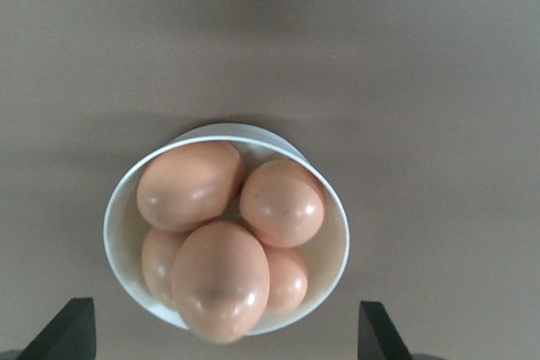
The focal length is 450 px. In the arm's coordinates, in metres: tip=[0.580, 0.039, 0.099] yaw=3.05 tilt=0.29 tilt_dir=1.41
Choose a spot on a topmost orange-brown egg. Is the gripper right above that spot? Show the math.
Topmost orange-brown egg: pixel (220, 280)
Spot straight below the gripper: (237, 253)
Offset right in the picture: about -0.006 m
Offset up in the picture: about -0.008 m
Picture right, in the arm's axes = (cos(yaw), sin(yaw)) = (cos(3.05), sin(3.05)) = (-0.996, 0.091)
Picture up, in the arm's axes = (-sin(yaw), cos(yaw)) = (-0.091, -0.996)
Move = offset right * picture right + offset up * picture up = -0.006 * (-0.996, 0.091) + (-0.008) * (-0.091, -0.996) = (0.007, 0.007) m
Target = tip + move = (0.580, 0.039) + (0.007, 0.007) = (0.587, 0.046) m
Length of the move = sqrt(0.007^2 + 0.007^2) = 0.010 m
Lined up (within 0.02 m)? 0.010 < 0.02, so yes
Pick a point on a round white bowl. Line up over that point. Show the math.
Round white bowl: pixel (335, 256)
Spot straight below the gripper: (237, 253)
Offset right in the picture: about 0.047 m
Offset up in the picture: about -0.021 m
Picture right, in the arm's axes = (cos(yaw), sin(yaw)) = (cos(3.05), sin(3.05)) = (-0.996, 0.091)
Picture up, in the arm's axes = (-sin(yaw), cos(yaw)) = (-0.091, -0.996)
Move = offset right * picture right + offset up * picture up = 0.047 * (-0.996, 0.091) + (-0.021) * (-0.091, -0.996) = (-0.045, 0.025) m
Target = tip + move = (0.580, 0.039) + (-0.045, 0.025) = (0.535, 0.064) m
Length of the move = sqrt((-0.045)^2 + 0.025^2) = 0.051 m
Lined up before moving (within 0.02 m)? 0.051 >= 0.02, so no
